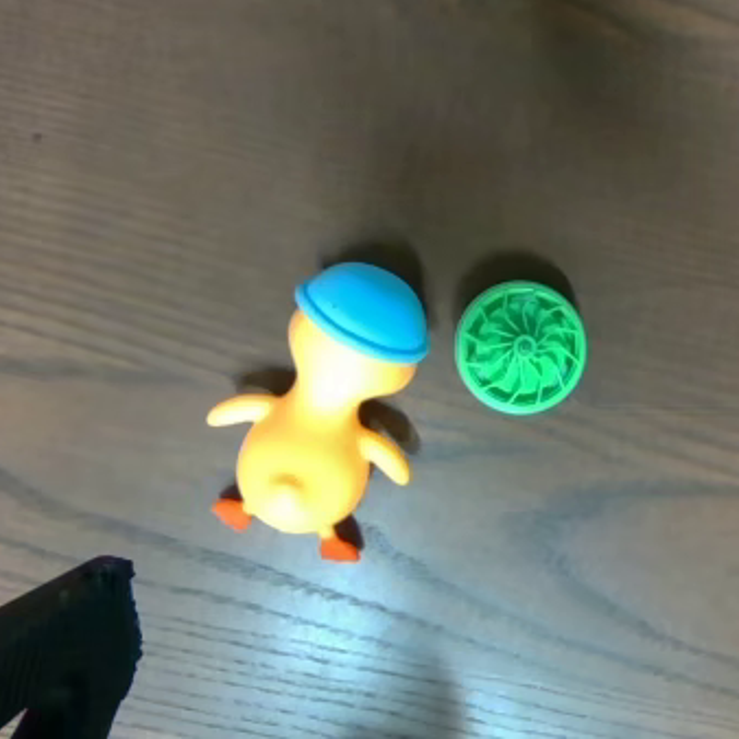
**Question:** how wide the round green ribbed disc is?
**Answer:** Approx. 49 millimeters.

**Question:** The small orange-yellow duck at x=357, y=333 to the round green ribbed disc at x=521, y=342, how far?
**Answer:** Approx. 64 millimeters.

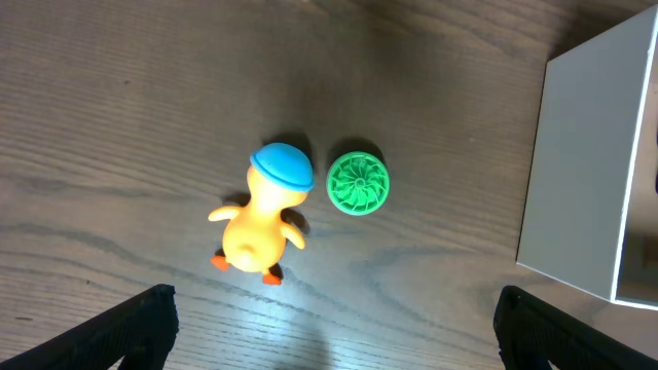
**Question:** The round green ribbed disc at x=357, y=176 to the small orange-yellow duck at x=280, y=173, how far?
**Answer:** Approx. 63 millimeters.

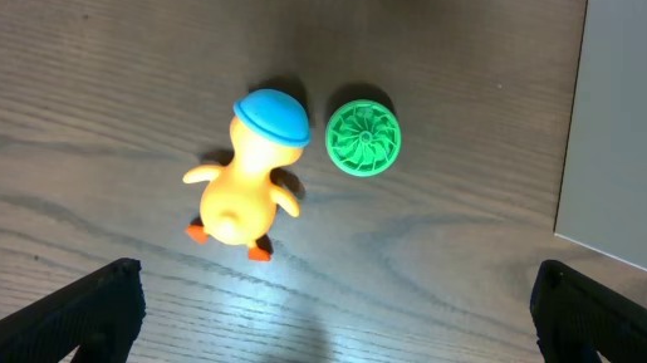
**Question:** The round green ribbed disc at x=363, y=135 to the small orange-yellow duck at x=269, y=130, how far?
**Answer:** Approx. 64 millimeters.

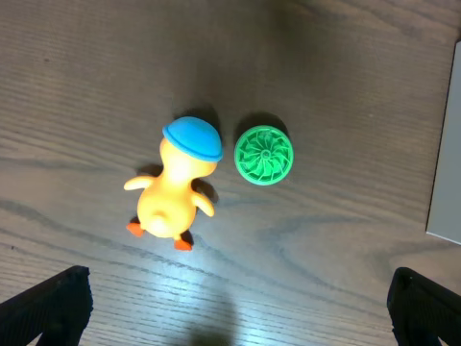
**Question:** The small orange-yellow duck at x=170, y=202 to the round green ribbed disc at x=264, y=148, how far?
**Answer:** Approx. 91 millimeters.

